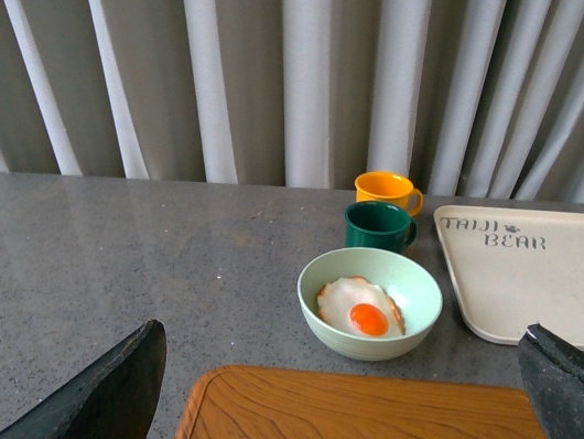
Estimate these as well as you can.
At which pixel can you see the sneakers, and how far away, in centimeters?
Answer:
Can't see any sneakers.
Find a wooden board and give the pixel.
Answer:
column 366, row 437
